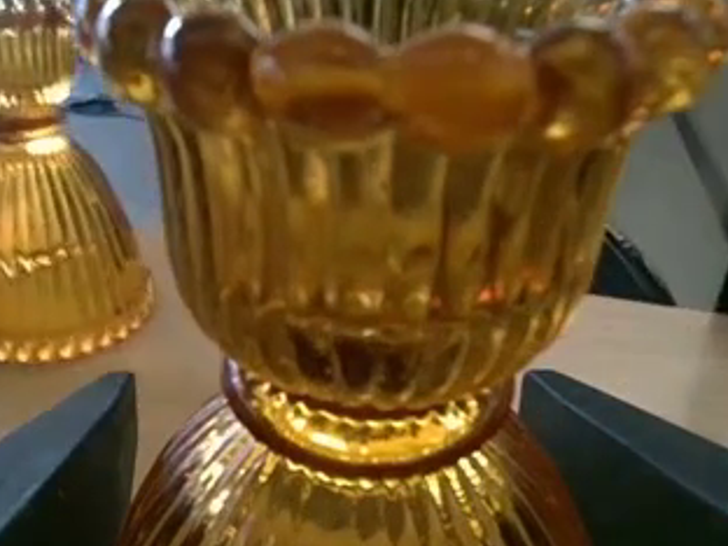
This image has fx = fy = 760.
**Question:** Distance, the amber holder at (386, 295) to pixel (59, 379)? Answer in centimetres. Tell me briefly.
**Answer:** 16.7 centimetres or so.

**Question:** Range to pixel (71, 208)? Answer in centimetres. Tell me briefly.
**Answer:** Its depth is about 20.6 centimetres.

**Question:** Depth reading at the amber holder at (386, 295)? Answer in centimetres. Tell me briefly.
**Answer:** It's 6.4 centimetres away.

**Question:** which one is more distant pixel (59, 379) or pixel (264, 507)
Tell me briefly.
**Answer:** Farther: pixel (59, 379)

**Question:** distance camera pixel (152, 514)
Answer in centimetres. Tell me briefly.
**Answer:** That's 8.0 centimetres.

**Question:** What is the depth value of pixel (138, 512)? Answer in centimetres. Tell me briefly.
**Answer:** Roughly 8.2 centimetres.

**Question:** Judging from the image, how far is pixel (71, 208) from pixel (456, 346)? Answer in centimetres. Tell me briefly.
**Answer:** About 16.7 centimetres apart.

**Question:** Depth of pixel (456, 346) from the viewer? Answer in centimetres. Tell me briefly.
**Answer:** 6.8 centimetres or so.

